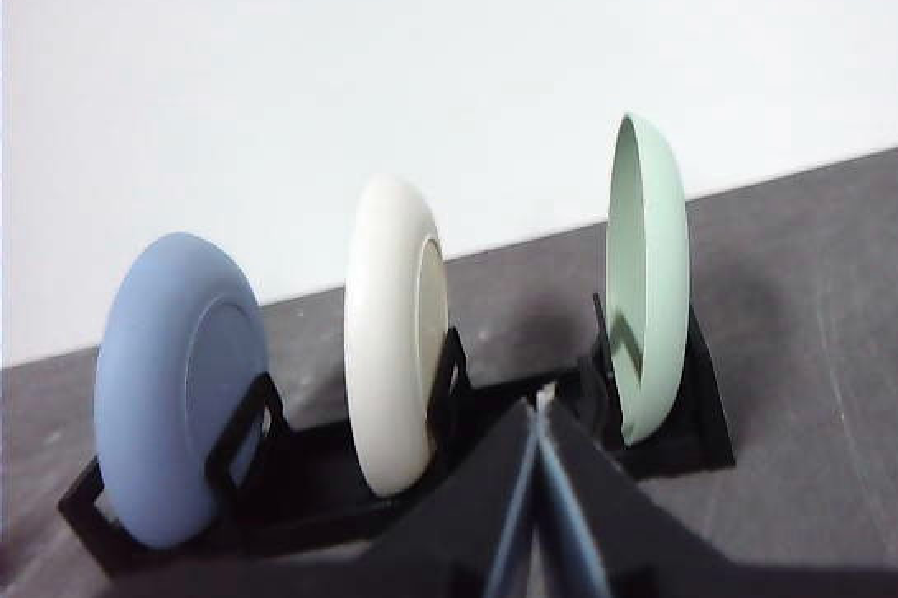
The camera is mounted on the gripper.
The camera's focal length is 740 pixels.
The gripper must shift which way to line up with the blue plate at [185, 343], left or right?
left
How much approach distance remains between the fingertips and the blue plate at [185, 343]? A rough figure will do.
0.27m
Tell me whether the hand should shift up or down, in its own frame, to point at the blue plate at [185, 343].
down
